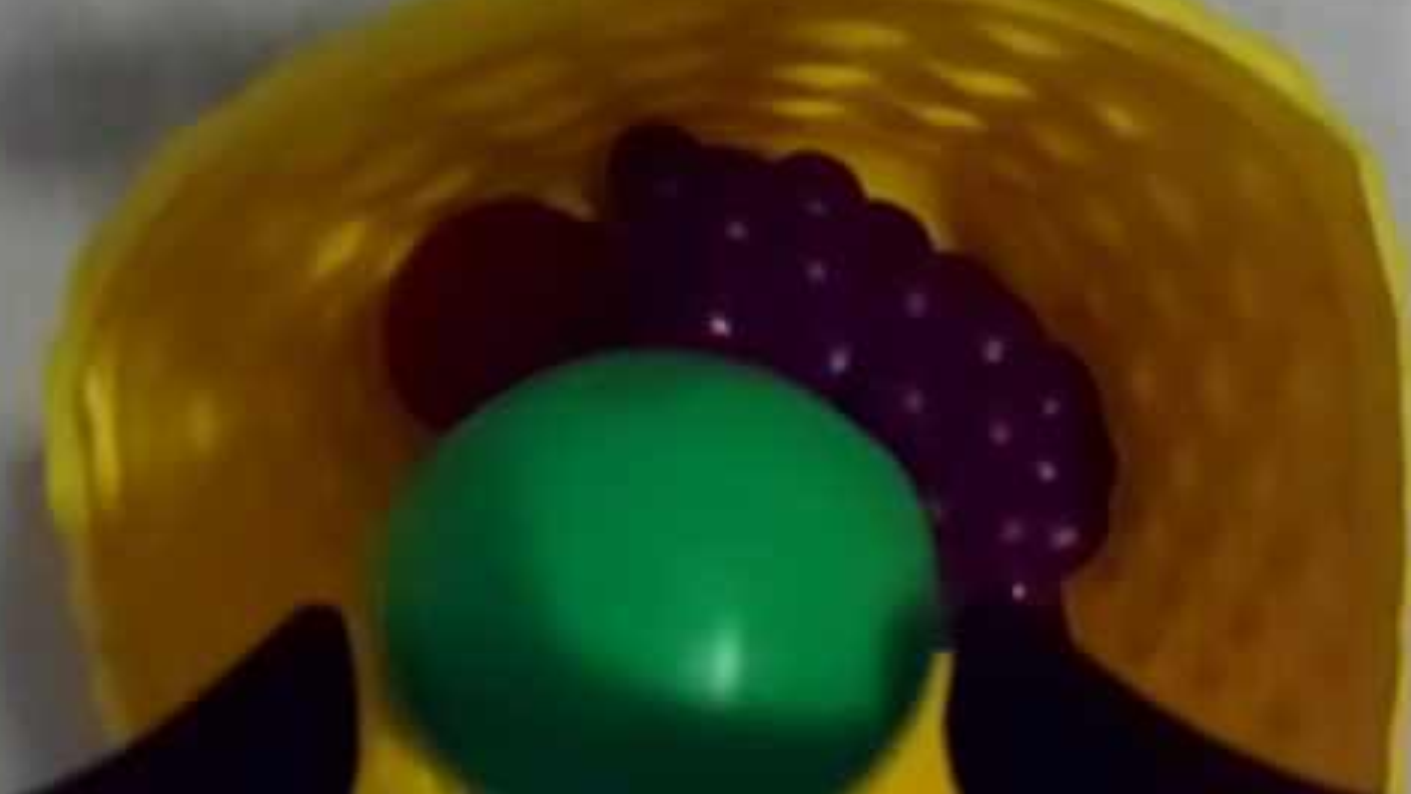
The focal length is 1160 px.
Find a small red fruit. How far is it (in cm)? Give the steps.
Position in the image: (474, 298)
Edges: (388, 357), (599, 232)
Apparent span = sqrt((599 - 388)^2 + (357 - 232)^2) = 245 px
Physical span ≈ 4.9 cm
Distance = focal length * physical span / apparent span = 1160 * 4.9 / 245 = 23.2 cm
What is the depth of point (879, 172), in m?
0.22
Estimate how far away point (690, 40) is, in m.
0.18
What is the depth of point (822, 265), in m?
0.21
